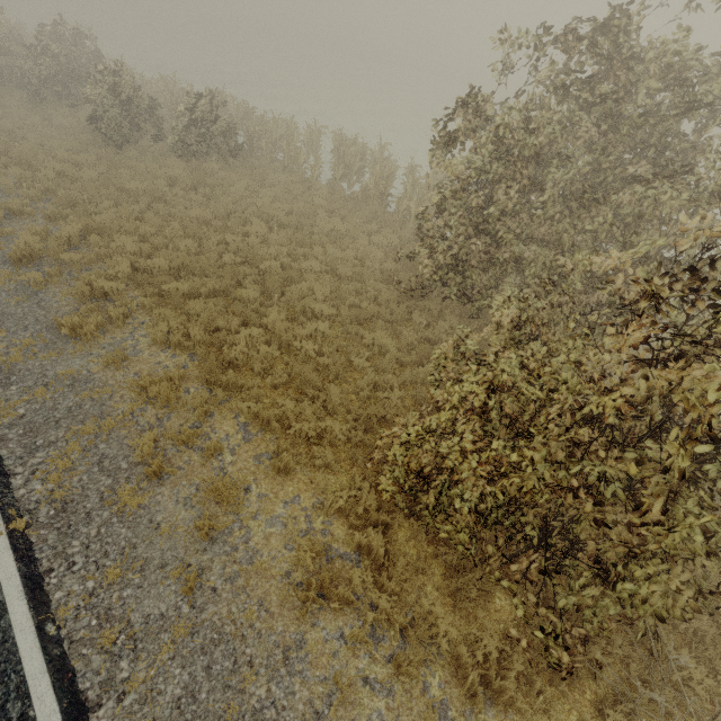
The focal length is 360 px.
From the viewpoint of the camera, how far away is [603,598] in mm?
3693

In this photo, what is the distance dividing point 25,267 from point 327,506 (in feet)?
32.4

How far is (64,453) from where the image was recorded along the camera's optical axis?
19.4ft

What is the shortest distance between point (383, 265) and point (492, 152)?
4972mm

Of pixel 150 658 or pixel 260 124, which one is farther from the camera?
pixel 260 124

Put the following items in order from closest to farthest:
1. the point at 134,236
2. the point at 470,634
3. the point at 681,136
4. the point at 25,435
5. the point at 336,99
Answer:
the point at 470,634 < the point at 25,435 < the point at 681,136 < the point at 134,236 < the point at 336,99

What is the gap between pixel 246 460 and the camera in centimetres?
628

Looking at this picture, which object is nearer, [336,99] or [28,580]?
[28,580]

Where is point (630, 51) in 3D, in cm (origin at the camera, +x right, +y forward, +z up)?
(502, 670, 575)

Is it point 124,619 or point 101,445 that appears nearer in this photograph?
point 124,619

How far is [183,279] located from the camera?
9539 millimetres

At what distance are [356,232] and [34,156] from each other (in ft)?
40.5

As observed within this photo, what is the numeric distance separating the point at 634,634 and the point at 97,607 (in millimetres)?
7301

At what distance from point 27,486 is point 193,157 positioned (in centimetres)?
1532

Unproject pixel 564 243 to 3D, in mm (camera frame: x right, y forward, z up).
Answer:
(4296, 7574, 2450)

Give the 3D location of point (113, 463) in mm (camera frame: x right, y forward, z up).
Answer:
(-4041, 5891, -1684)

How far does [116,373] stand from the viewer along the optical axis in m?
7.20

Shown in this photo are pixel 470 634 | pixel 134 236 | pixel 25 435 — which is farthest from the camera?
pixel 134 236

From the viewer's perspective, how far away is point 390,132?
2772 centimetres
